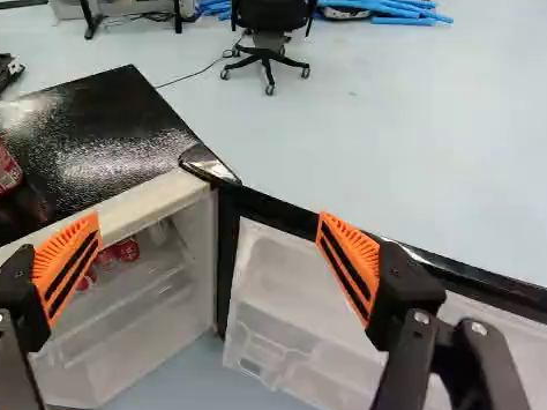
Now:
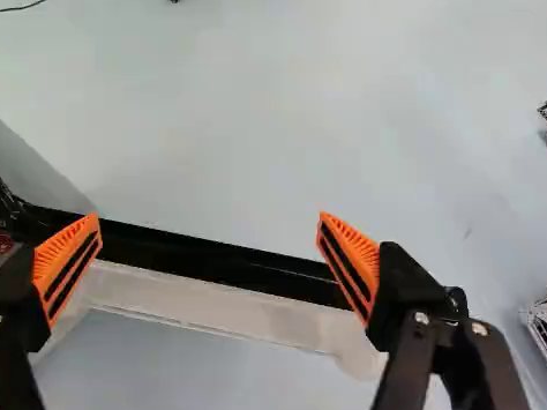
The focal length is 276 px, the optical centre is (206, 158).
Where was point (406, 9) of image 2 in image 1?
[500, 121]
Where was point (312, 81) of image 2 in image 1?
[404, 174]
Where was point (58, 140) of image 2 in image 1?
hidden
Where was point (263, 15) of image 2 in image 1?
[351, 113]
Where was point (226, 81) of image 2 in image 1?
[316, 162]
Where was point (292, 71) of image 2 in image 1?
[382, 162]
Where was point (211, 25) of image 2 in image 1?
[302, 116]
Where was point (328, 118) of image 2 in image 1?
[425, 211]
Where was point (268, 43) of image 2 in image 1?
[356, 135]
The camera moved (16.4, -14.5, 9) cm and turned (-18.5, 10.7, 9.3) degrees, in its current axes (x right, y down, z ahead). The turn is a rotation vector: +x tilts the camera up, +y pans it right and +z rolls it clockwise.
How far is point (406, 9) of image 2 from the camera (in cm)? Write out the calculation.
Same point in image 1: (500, 121)
Lens distortion: too large to triangulate
Estimated depth ≈ 166.8 cm
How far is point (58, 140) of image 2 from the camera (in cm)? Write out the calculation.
Same point in image 1: hidden, so can't triangulate
Estimated depth ≈ 121.8 cm
